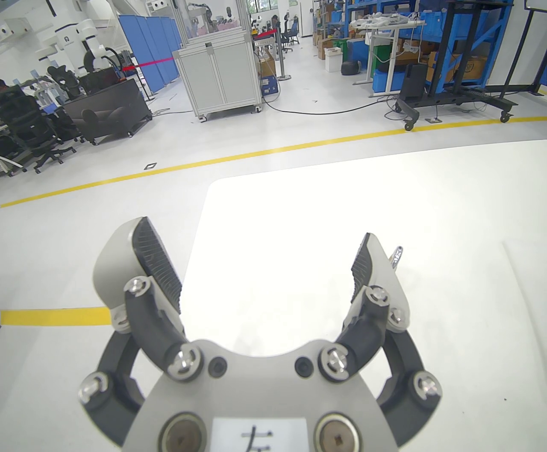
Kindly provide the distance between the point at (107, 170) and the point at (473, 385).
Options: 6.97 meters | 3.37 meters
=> 3.37 meters
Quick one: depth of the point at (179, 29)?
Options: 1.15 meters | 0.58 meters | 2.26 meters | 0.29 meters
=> 2.26 meters
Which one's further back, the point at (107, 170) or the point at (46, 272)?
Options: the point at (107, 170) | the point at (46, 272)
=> the point at (107, 170)
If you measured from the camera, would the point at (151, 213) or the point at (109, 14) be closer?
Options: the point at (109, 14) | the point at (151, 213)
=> the point at (151, 213)
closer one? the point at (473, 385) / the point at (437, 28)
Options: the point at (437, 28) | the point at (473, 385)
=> the point at (473, 385)
